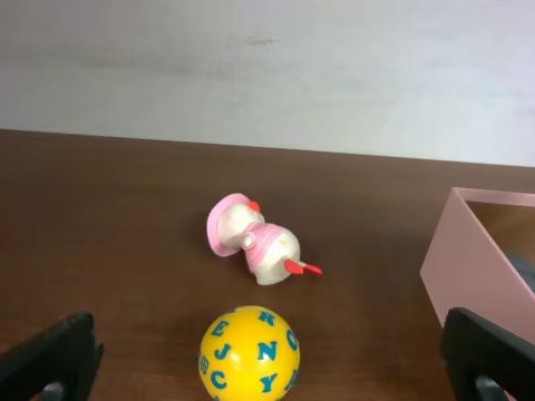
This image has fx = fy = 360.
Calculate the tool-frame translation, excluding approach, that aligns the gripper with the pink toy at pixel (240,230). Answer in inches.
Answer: left by 1.3 / down by 4.2
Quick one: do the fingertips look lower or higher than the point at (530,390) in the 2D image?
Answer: higher
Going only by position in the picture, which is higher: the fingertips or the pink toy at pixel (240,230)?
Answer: the pink toy at pixel (240,230)
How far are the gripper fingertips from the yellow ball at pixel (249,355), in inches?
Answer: 5.6
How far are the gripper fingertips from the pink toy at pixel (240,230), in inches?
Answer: 10.1
